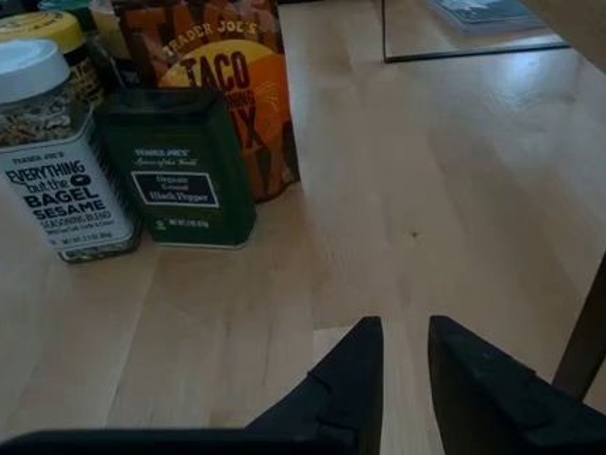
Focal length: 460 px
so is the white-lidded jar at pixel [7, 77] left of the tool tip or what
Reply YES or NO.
YES
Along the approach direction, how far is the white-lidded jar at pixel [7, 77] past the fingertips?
About 108mm
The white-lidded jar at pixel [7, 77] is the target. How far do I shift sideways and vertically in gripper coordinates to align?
159mm left; 59mm up
